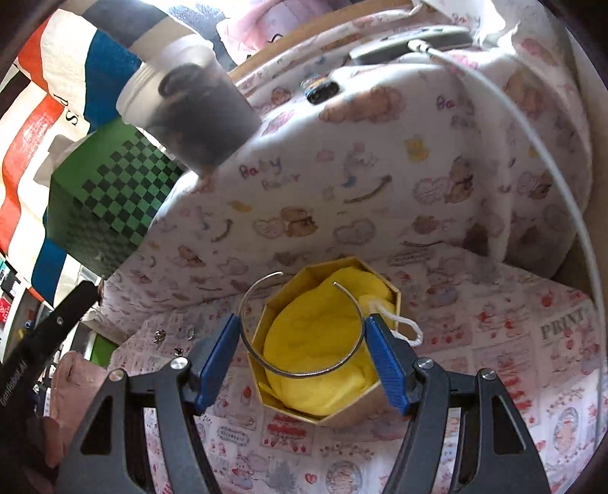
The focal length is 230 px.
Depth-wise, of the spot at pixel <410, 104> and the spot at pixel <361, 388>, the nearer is the spot at pixel <410, 104>.
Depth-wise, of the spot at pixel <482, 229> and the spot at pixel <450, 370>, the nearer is the spot at pixel <450, 370>.
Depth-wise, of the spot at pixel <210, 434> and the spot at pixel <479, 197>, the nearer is the spot at pixel <479, 197>.
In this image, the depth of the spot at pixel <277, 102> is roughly 18.9 cm.
